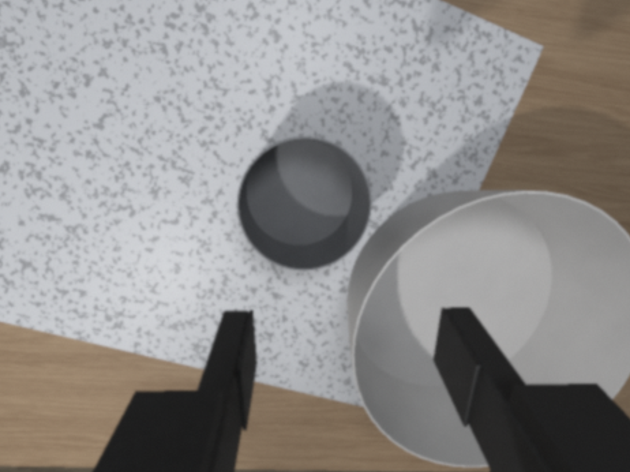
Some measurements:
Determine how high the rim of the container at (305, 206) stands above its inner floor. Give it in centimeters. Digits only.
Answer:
6
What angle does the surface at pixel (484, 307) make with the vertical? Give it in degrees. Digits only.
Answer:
90
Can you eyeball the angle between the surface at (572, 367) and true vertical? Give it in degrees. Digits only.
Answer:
8
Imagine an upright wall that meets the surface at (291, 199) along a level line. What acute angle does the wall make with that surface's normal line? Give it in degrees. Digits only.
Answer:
0
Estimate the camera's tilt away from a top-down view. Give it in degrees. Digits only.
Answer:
16
